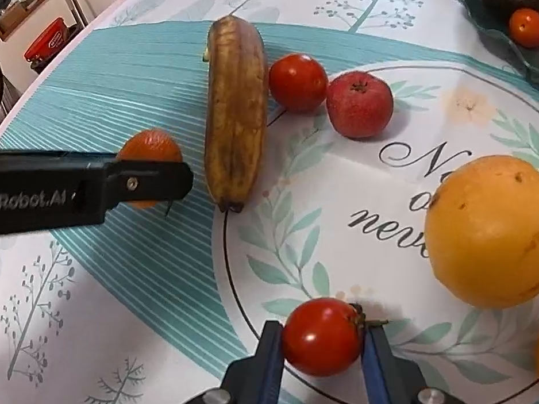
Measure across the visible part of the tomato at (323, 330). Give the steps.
Real span ≈ 2.7 cm
Opposite edges: (314, 376), (331, 297)
Apparent span = sqrt((331 - 314)^2 + (376 - 297)^2) = 81 px
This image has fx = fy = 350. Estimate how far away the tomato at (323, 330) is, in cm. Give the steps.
Depth = focal length * real span / apparent span = 350 * 2.7 / 81 = 11.7 cm
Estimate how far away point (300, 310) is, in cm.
11.8
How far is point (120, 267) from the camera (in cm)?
17.1
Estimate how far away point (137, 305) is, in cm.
16.0
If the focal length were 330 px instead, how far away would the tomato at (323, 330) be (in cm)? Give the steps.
Depth = focal length * real span / apparent span = 330 * 2.7 / 81 = 11.0 cm
